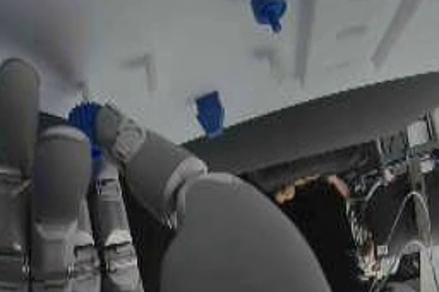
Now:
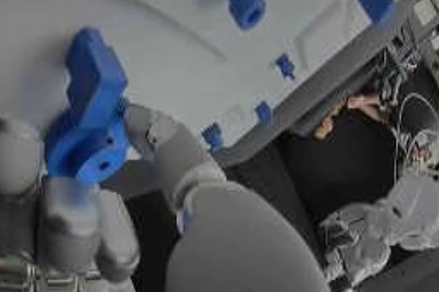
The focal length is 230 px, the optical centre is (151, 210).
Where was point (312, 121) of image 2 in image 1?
[276, 179]
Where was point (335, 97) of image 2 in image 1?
[306, 165]
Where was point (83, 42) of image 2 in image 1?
moved
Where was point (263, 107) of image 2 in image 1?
[210, 100]
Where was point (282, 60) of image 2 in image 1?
out of view
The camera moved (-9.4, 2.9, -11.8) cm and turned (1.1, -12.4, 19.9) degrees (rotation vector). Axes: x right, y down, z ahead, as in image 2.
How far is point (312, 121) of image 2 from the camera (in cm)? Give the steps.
In image 1: (276, 179)
Lens distortion: too large to triangulate
Depth ≈ 118.2 cm
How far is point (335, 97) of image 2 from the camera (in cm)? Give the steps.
In image 1: (306, 165)
Lens distortion: too large to triangulate
Depth ≈ 100.3 cm
